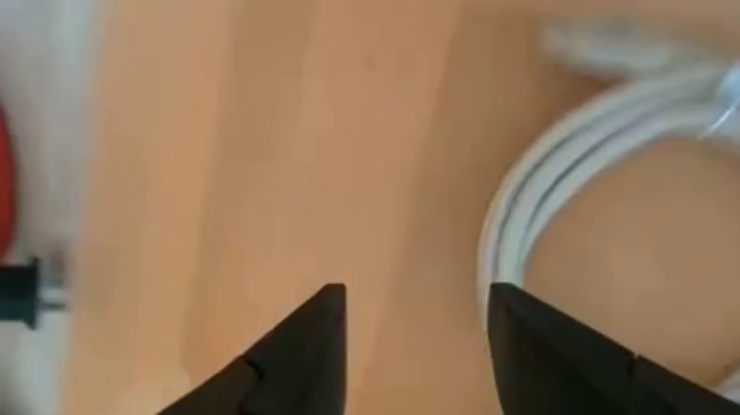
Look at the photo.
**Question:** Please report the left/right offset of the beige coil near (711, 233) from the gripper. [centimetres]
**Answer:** It's 10.7 centimetres to the right.

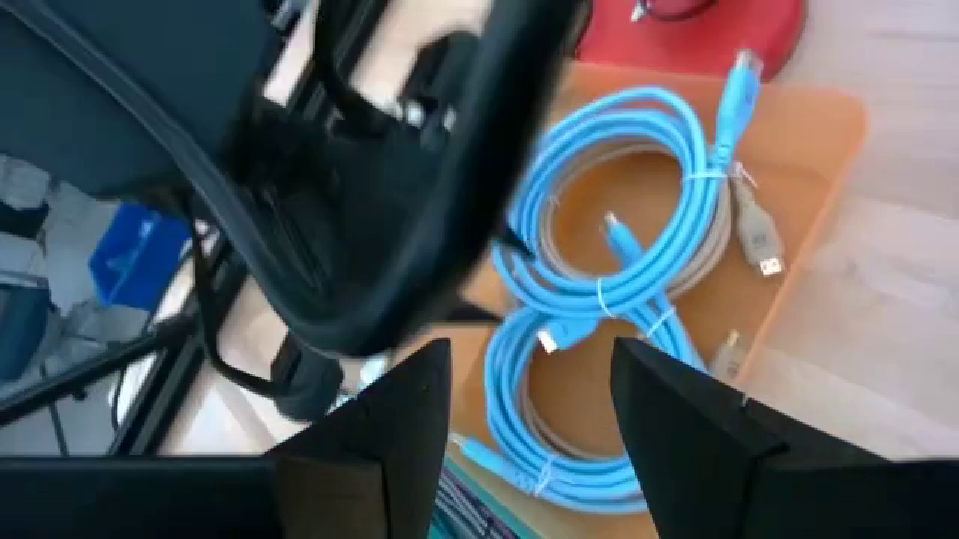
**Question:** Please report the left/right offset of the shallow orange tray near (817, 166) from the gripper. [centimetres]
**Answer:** It's 18.4 centimetres to the right.

